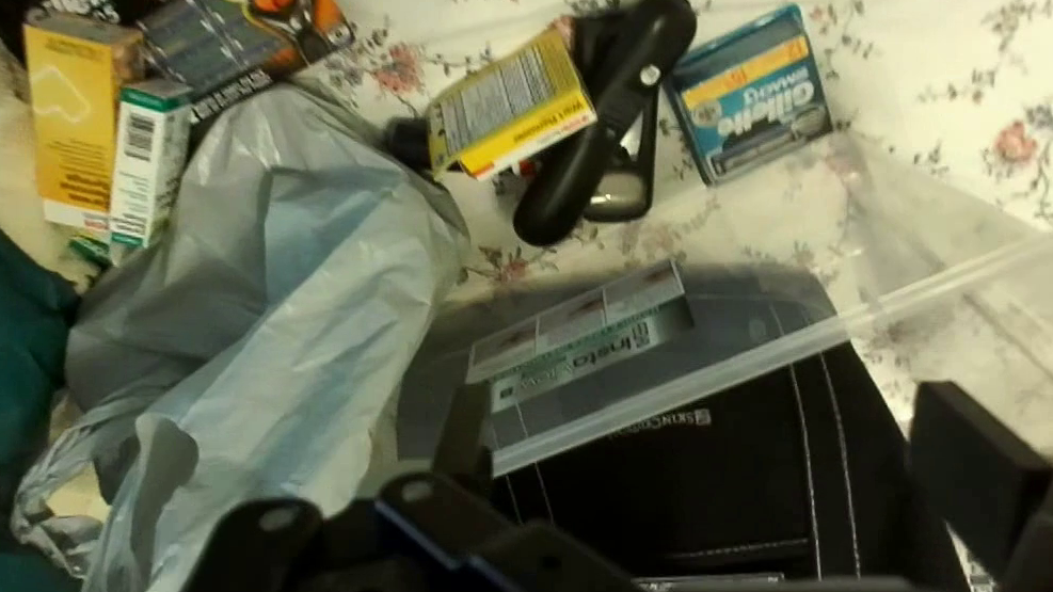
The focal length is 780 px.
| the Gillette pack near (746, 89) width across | 9.3 cm |
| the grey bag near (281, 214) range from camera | 48.7 cm |
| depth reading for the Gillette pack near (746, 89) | 50.9 cm |
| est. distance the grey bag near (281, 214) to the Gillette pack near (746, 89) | 30.7 cm |
